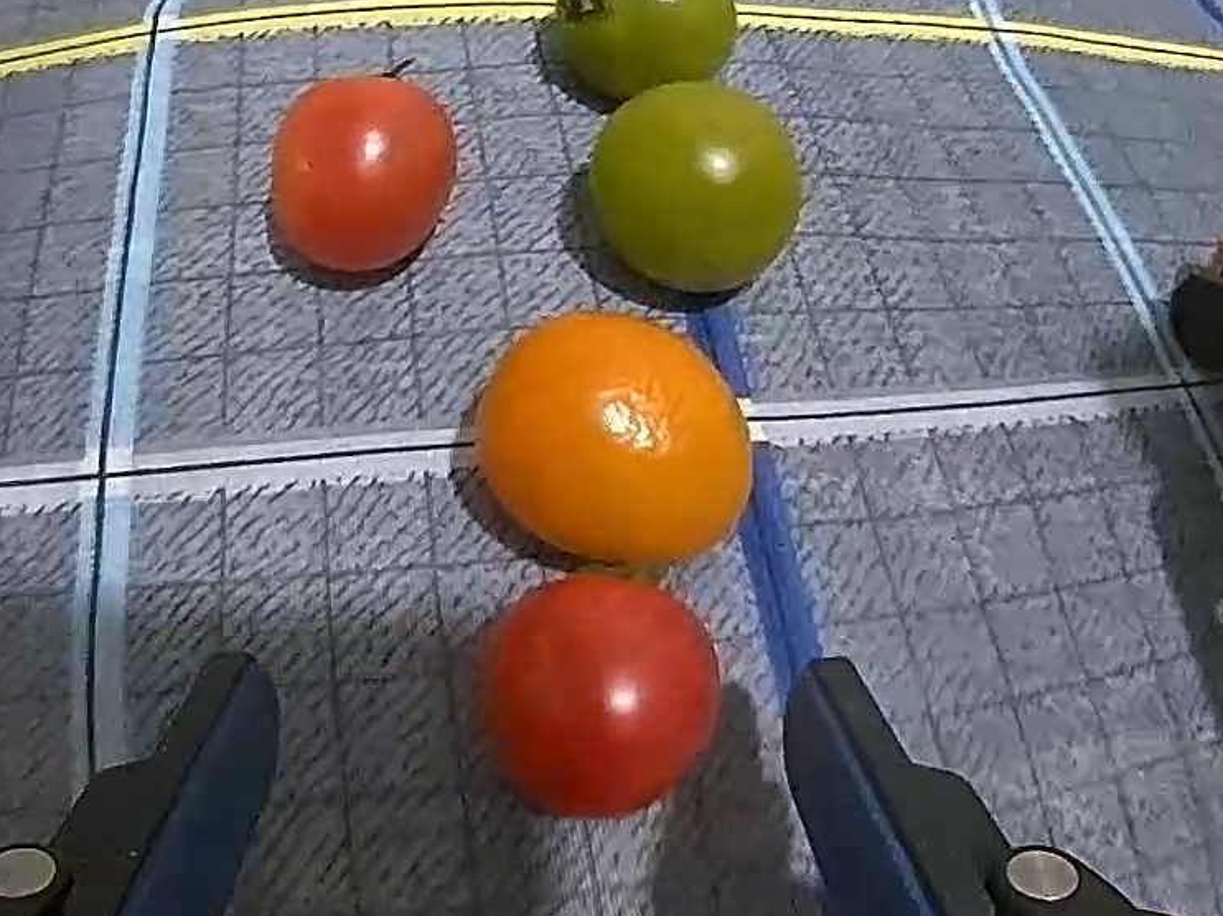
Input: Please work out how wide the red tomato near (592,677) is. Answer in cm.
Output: Around 2.9 cm
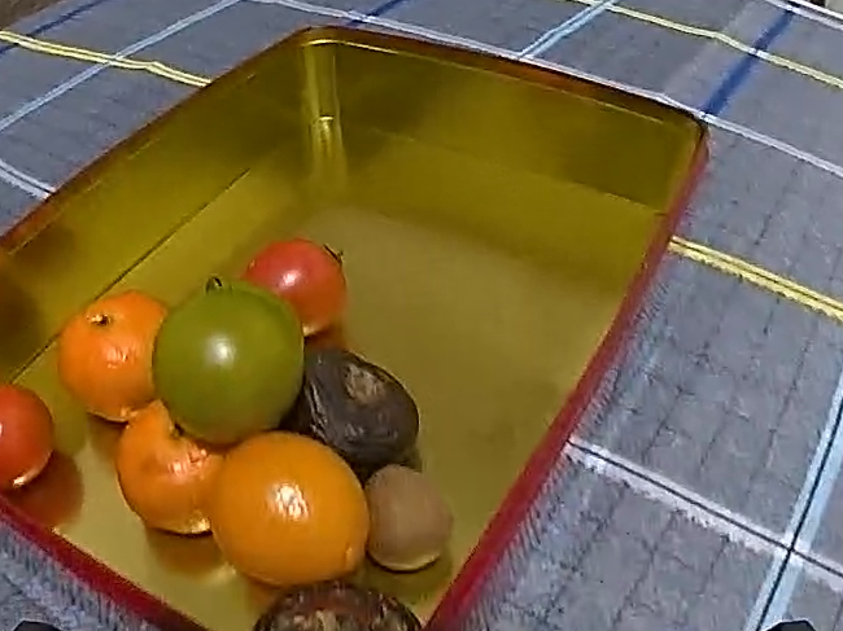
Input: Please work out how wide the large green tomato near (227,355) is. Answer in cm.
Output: Around 3.6 cm
